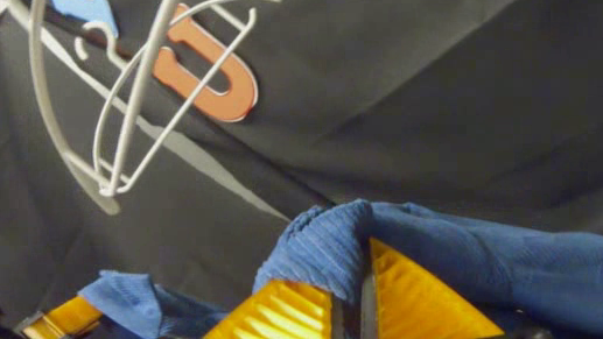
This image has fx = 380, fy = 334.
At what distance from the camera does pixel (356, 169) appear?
About 82.1 centimetres
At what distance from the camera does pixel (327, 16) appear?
About 55.1 centimetres
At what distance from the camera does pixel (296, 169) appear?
About 90.2 centimetres
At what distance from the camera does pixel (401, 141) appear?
About 70.4 centimetres
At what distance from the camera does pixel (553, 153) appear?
About 58.8 centimetres
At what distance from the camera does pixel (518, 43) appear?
About 45.7 centimetres
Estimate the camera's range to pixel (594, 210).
About 62.1 centimetres
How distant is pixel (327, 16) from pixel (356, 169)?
About 39.5 centimetres
